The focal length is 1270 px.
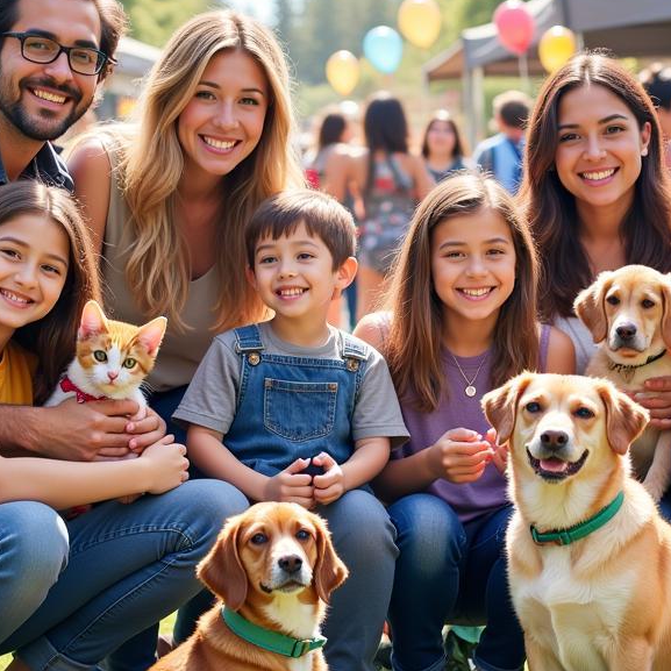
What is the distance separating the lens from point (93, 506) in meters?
4.04

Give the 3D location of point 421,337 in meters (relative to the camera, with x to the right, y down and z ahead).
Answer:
(0.31, 0.01, 4.60)

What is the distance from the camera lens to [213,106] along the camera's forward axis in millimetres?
4689

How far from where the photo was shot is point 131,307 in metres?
4.75

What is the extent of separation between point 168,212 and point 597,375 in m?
1.71

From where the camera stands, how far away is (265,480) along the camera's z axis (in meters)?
4.16

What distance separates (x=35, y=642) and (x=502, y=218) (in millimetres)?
2150

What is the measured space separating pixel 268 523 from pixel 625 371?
178cm

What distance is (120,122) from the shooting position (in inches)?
203

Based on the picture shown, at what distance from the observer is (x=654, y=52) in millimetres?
19349

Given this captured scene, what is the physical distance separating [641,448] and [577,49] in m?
11.4

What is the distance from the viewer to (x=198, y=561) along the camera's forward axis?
387cm

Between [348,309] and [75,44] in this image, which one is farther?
[348,309]

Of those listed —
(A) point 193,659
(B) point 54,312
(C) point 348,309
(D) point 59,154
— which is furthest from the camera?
(C) point 348,309

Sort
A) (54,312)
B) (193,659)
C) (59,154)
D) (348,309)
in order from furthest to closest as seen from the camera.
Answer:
1. (348,309)
2. (59,154)
3. (54,312)
4. (193,659)

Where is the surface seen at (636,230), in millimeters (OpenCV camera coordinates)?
(1183, -411, 4950)

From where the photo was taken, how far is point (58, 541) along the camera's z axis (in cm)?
356

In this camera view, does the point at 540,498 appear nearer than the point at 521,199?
Yes

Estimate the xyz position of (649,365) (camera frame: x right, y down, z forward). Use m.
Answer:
(1.15, 0.11, 4.63)

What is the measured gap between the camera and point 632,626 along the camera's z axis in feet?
11.7

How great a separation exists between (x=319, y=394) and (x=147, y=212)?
0.95 m

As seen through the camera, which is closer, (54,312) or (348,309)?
(54,312)

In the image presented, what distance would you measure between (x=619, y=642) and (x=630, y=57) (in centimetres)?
1898
